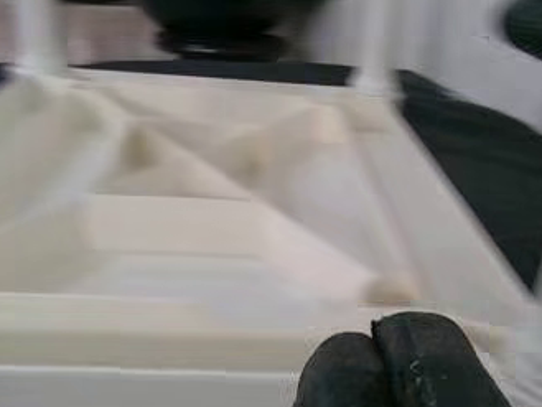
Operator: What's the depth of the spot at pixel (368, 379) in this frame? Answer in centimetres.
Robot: That's 7 centimetres.
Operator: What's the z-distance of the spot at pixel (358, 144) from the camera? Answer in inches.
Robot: That's 20 inches.
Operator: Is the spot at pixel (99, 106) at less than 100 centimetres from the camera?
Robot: yep
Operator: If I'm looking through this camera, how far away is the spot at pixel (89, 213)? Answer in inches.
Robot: 13 inches, roughly.
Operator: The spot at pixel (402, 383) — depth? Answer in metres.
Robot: Somewhere near 0.07 metres.
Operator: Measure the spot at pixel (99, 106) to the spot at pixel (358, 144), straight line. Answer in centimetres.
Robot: Estimated: 19 centimetres.
